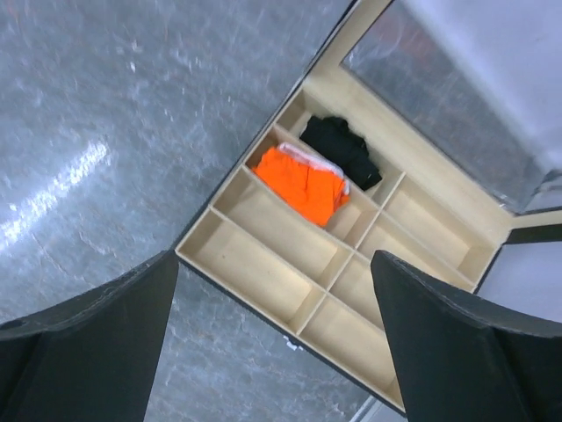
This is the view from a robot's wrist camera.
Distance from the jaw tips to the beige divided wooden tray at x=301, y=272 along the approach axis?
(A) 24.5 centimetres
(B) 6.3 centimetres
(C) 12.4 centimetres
(C)
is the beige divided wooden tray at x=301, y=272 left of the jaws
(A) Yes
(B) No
(B)
